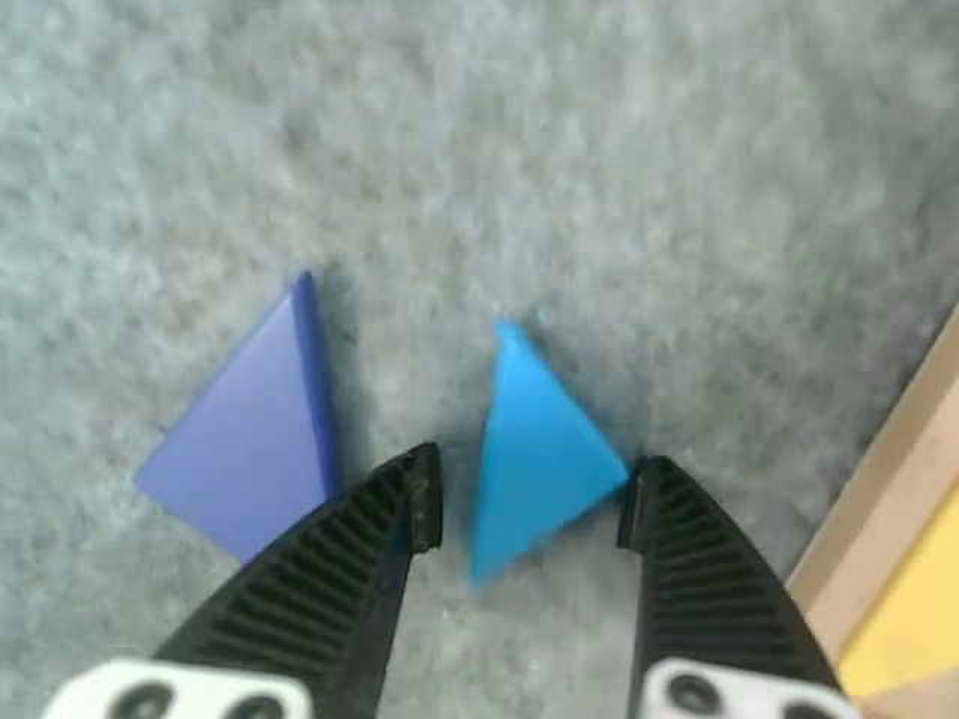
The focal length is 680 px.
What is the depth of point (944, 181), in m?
0.117
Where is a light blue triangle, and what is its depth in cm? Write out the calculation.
Pixel: (543, 451)
Opposite edges: (483, 451), (625, 469)
Apparent size = sqrt((625 - 483)**2 + (469 - 451)**2) = 143 px
Real size ~ 2.6 cm
Depth = focal length * real size / apparent size = 680 * 2.6 / 143 = 12.4 cm
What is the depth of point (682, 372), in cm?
13.1
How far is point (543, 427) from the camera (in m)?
0.122
